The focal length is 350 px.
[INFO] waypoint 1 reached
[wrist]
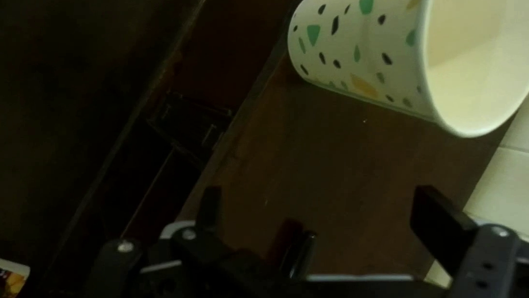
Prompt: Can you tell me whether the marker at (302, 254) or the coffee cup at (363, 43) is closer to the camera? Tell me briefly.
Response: Pretty sure it's the coffee cup.

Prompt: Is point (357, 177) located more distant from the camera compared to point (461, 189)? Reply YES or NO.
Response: NO

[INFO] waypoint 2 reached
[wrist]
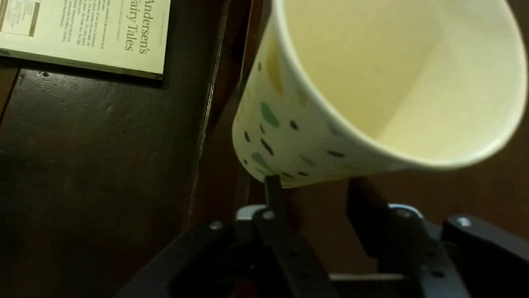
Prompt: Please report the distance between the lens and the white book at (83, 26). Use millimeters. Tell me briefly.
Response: I'd estimate 440 millimeters.

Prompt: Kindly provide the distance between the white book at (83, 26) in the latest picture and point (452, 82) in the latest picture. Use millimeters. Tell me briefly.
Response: The distance is about 444 millimeters.

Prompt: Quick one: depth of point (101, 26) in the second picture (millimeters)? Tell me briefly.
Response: Looks like 447 millimeters.

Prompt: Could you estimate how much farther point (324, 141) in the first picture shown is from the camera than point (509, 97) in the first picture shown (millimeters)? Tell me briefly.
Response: That's about 86 millimeters.

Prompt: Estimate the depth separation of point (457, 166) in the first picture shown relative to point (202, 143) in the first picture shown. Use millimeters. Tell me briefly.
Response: Around 76 millimeters, I think.

